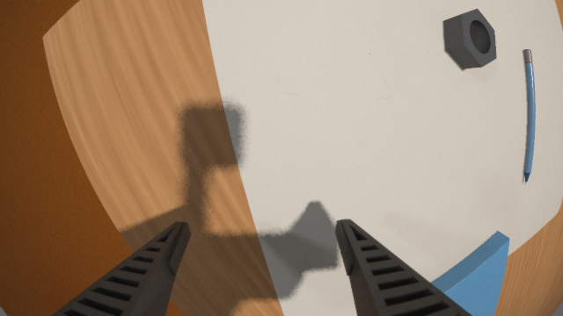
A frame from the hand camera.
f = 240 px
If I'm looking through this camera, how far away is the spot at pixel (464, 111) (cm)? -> 14.3 cm
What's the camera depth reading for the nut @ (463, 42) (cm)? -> 11.2 cm
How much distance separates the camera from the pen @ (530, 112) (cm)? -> 14.4 cm
